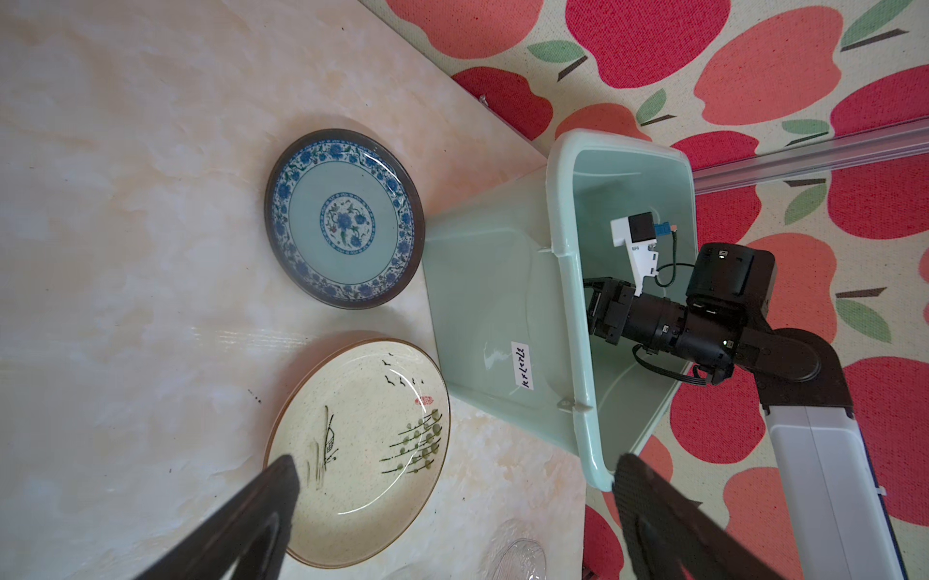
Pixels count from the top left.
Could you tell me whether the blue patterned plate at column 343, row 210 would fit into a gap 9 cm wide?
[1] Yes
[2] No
[2] No
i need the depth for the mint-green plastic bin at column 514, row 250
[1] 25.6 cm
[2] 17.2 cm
[1] 25.6 cm
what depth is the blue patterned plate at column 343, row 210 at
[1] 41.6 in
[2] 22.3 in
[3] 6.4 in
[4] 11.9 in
[4] 11.9 in
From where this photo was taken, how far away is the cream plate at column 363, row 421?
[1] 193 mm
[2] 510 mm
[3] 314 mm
[3] 314 mm
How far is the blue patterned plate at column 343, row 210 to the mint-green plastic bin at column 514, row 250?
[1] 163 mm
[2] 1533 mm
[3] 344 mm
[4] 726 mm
[1] 163 mm
